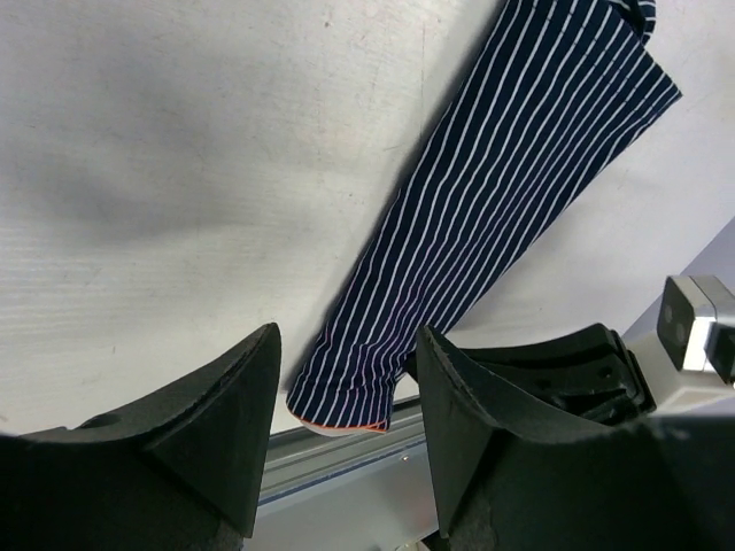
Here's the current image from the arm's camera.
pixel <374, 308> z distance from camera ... 241 mm
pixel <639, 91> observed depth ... 197 mm
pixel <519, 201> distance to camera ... 222 mm
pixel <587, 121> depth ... 202 mm
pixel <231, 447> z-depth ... 95 mm
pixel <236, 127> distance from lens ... 150 mm
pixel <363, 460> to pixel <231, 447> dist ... 377 mm
